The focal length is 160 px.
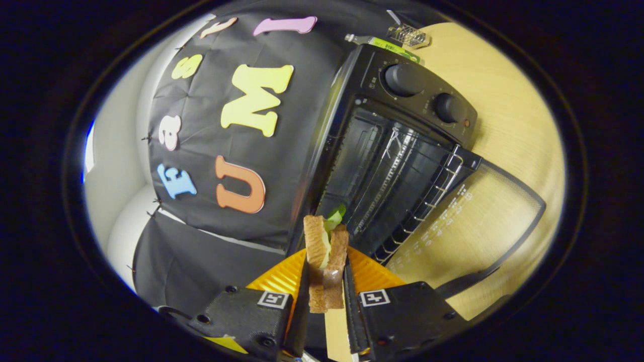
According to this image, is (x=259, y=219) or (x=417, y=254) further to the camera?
(x=259, y=219)

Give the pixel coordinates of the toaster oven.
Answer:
(402, 146)

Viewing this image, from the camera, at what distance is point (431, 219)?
0.201m

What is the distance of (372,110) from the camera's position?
0.129 metres

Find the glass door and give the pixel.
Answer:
(478, 215)

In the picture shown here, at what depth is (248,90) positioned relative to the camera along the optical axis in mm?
507

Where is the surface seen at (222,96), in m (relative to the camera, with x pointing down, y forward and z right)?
(-0.457, 0.513, -0.475)

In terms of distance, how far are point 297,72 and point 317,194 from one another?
0.605 m

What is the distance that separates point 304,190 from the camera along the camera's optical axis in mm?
164

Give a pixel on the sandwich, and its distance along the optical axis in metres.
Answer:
(326, 262), 0.101 metres

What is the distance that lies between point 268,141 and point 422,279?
67.2cm

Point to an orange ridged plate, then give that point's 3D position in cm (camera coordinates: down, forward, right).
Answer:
(373, 274), at (6.7, 8.5, 3.0)

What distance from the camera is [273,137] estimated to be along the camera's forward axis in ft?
1.936

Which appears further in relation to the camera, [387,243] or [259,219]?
[259,219]

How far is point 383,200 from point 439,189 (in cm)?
13.1

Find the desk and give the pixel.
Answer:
[508, 101]

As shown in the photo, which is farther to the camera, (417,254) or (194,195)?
(194,195)

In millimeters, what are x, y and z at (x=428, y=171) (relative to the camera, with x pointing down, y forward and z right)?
(-20, 201, 148)

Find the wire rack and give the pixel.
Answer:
[427, 201]

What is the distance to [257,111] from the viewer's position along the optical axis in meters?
0.548

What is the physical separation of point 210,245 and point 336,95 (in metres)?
1.022

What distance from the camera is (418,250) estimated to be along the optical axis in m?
0.204

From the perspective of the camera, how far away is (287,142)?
59.7 cm
